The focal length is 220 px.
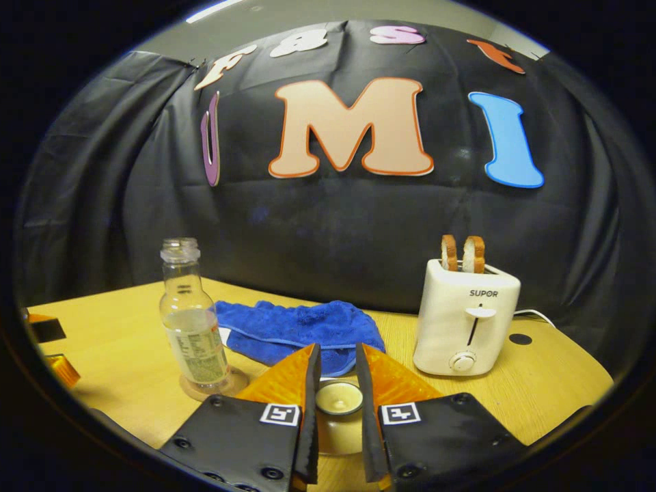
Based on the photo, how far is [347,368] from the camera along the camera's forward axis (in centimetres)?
25.4

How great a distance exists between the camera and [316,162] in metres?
0.466

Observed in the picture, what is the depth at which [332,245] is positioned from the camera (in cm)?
50.6

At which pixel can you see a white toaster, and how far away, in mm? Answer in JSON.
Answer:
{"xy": [467, 321], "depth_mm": 206}

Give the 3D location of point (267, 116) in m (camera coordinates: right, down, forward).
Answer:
(-0.176, -0.415, 0.494)

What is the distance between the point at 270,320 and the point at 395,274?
292 mm

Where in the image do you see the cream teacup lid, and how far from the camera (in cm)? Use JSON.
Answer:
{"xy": [338, 410], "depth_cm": 8.2}

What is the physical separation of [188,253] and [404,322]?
454 millimetres

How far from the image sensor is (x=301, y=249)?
1.760ft

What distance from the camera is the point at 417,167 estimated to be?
40.5 centimetres

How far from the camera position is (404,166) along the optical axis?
0.414 m

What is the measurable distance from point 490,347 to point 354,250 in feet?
1.185

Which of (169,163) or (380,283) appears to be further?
(169,163)

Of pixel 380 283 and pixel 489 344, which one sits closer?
pixel 489 344

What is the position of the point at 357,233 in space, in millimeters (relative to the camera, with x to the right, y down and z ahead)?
(66, -32, 478)

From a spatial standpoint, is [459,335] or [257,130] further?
[257,130]

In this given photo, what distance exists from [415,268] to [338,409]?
1.367ft

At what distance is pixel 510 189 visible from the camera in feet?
1.093

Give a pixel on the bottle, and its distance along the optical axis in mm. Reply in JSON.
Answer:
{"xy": [193, 328], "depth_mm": 165}

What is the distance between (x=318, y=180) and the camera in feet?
1.571
